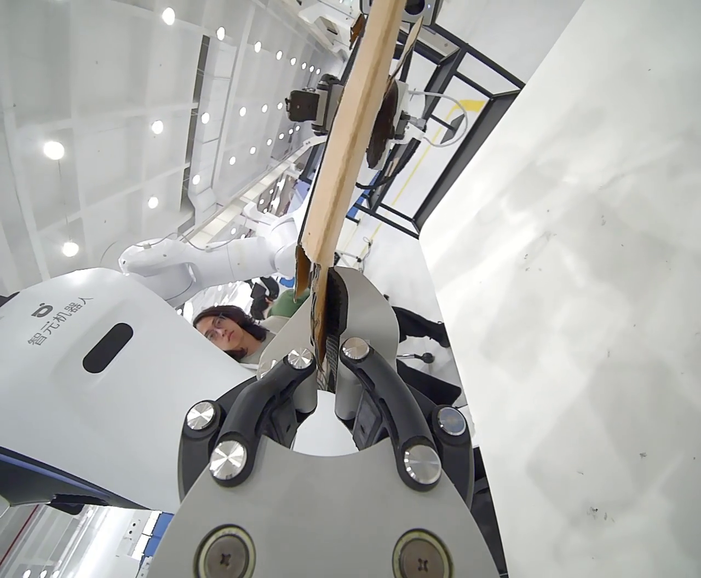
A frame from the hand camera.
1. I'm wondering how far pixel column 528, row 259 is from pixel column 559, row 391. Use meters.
0.169 m
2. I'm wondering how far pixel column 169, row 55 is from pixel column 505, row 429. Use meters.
4.573 m
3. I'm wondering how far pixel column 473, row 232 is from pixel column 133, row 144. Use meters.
4.202 m
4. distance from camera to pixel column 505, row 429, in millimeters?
270 mm
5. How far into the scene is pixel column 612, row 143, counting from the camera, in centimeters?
27.1 cm
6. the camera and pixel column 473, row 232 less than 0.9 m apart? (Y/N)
Y
